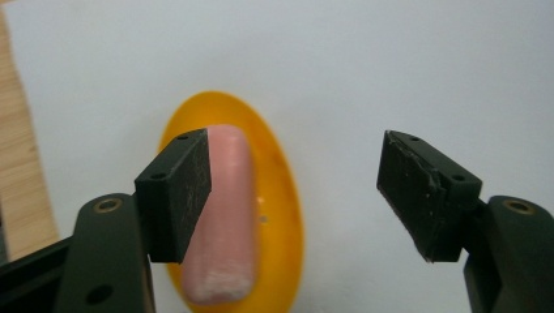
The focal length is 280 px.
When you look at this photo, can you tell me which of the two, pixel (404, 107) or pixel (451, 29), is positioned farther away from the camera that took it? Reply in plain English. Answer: My answer is pixel (451, 29).
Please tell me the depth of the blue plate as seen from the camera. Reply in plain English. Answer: This image doesn't seem to have a blue plate in it.
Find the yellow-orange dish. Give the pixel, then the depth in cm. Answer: (275, 194), 16.6 cm
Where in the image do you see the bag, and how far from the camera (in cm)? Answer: I don't see any bag in this image.
